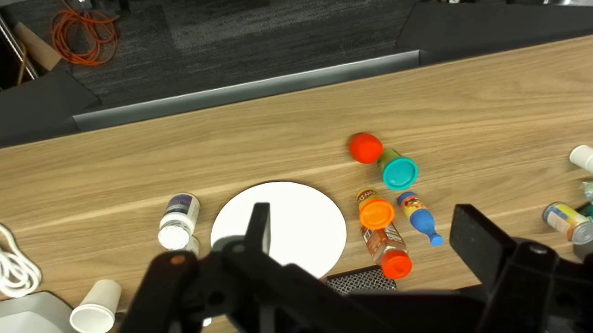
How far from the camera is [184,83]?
4.789ft

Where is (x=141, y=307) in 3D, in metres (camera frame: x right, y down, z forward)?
(-0.040, 0.036, 0.087)

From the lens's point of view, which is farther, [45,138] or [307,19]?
[307,19]

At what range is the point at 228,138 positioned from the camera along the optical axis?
0.486 m

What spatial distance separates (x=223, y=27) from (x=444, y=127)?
1130 millimetres

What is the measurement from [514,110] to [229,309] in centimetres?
54.3

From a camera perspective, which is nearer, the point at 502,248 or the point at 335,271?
the point at 502,248

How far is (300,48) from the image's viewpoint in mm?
1441

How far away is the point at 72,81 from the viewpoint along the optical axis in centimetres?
132.5

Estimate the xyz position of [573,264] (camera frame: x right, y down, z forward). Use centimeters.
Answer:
(9.2, 3.2, 11.4)

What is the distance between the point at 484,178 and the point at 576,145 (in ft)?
0.502

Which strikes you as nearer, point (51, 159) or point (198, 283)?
point (198, 283)

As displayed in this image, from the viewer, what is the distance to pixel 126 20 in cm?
132.6

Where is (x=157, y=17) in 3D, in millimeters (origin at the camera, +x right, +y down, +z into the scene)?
(-554, -596, 1335)

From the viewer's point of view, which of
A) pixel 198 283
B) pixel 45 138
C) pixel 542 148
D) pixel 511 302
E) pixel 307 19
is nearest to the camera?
pixel 511 302

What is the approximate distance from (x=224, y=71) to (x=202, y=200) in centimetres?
105.1

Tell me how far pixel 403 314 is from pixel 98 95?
1.652 metres

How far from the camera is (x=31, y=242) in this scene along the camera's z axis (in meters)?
0.527

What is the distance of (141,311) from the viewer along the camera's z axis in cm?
8.6

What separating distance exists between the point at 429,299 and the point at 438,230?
1.831ft

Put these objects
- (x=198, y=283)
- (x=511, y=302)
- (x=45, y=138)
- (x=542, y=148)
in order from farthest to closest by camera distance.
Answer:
(x=542, y=148) > (x=45, y=138) > (x=198, y=283) > (x=511, y=302)

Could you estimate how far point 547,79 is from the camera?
19.44 inches

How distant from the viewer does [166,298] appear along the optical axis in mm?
90
